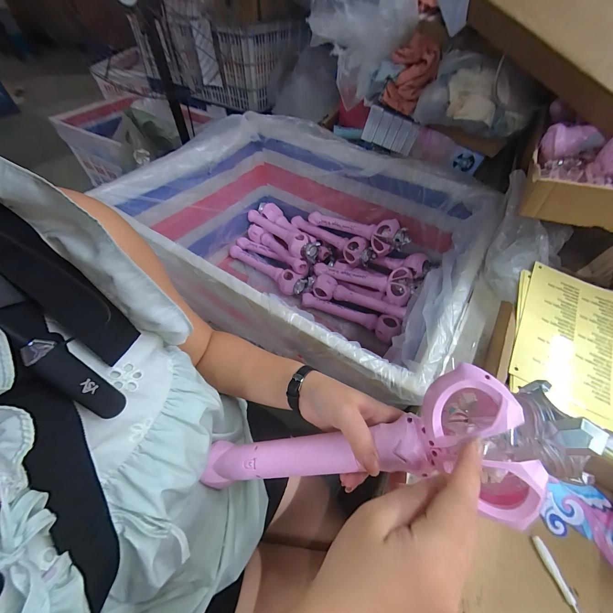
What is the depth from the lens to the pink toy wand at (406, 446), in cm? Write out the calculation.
Edge pixels: (209, 448), (546, 495)
Real size across the view: about 32.3 cm
Apparent size = sqrt((546 - 209)^2 + (495 - 448)^2) = 340 px
Focal length: about 270 px
Distance = focal length * real size / apparent size = 270 * 32.3 / 340 = 25.6 cm
